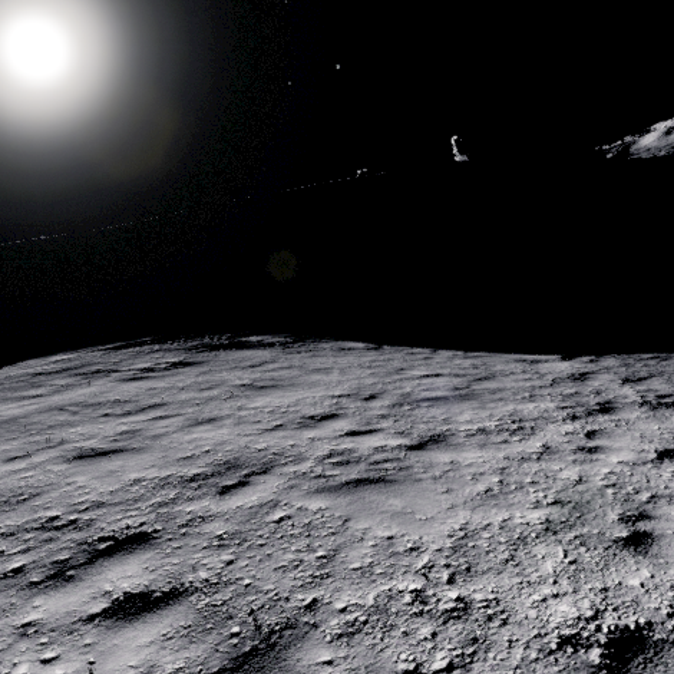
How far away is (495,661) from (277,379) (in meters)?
9.17

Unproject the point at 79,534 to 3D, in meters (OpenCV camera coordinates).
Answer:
(-2.61, 2.01, 4.79)

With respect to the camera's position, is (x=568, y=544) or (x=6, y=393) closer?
(x=568, y=544)

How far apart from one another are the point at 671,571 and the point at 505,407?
476 cm

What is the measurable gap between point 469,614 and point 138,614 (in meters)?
2.41

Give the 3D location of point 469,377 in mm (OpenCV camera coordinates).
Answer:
(3069, 971, 10525)

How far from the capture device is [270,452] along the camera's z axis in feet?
22.0

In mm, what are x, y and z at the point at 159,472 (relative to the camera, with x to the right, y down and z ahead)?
(-2357, 1826, 6252)

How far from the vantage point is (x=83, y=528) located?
16.1 feet

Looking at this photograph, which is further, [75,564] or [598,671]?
[75,564]

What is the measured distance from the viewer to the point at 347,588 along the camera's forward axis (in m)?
3.57

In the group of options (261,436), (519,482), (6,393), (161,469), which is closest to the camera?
(519,482)

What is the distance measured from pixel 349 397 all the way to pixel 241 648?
645 centimetres

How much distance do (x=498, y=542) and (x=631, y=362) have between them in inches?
350

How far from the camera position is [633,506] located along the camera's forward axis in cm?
436

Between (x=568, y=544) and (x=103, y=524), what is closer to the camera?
(x=568, y=544)

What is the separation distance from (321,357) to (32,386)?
8166 millimetres

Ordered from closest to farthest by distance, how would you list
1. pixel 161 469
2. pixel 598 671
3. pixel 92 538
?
1. pixel 598 671
2. pixel 92 538
3. pixel 161 469

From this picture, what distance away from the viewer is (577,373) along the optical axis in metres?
10.2

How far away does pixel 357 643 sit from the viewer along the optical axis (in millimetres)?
3014

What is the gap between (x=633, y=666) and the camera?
8.56 feet

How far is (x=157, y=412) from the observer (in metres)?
9.56

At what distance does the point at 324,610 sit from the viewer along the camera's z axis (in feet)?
11.0
